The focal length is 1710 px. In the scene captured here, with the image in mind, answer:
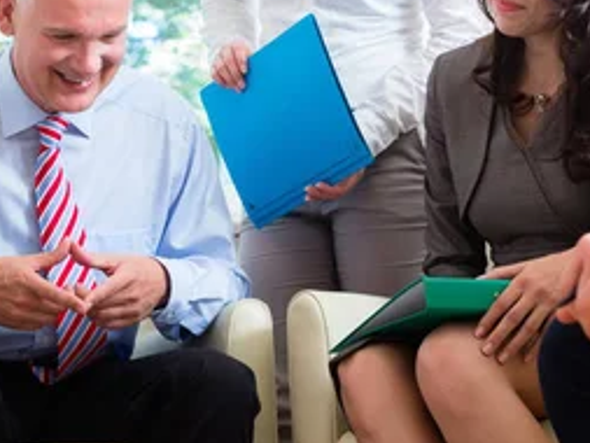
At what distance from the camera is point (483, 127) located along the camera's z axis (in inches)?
92.6

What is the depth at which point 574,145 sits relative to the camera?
2268 millimetres

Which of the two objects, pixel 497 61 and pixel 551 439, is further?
pixel 497 61

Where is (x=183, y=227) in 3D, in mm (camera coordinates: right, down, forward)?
(-156, 8, 2380)

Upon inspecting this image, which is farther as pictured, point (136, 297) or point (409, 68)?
point (409, 68)

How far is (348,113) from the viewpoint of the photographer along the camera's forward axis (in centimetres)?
235

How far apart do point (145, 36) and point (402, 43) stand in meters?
0.71

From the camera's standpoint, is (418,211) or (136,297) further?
(418,211)

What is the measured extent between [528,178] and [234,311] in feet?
1.41

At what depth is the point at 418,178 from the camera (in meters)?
2.60

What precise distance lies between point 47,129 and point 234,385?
1.55 ft

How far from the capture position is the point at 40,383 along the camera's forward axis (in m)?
2.22

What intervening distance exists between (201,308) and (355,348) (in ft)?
0.86

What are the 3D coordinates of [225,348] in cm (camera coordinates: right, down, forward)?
(-9, 16, 222)

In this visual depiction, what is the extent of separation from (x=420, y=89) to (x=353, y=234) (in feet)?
0.81

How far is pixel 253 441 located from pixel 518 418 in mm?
384

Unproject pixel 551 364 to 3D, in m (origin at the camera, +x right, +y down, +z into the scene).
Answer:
(0.27, 0.15, 1.82)

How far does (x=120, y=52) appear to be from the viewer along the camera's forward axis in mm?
2256

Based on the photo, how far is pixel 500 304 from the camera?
1922 millimetres

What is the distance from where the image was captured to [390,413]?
6.71ft

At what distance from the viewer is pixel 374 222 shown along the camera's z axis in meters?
2.58
